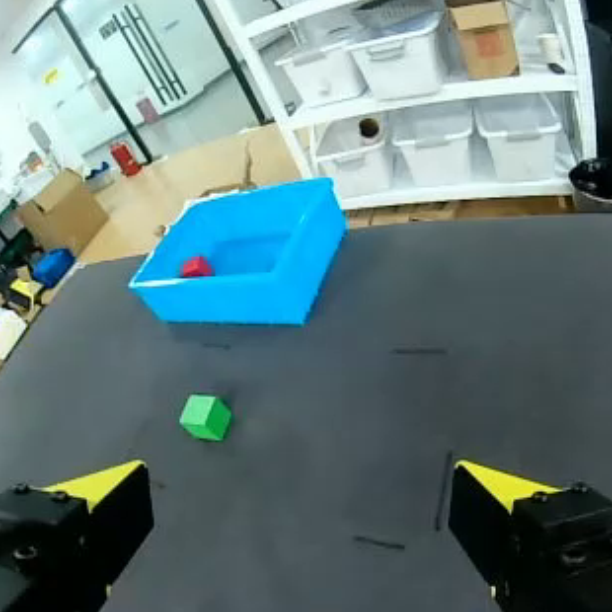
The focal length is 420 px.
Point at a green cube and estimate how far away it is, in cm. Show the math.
Pixel: (206, 417)
Edges: (182, 411), (232, 424)
Apparent size = sqrt((232 - 182)**2 + (424 - 411)**2) = 52 px
Actual size ~ 4.6 cm
Distance from the camera = focal length * actual size / apparent size = 420 * 4.6 / 52 = 37.2 cm
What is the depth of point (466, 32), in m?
0.996
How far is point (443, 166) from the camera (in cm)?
142.3
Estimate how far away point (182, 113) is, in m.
3.526
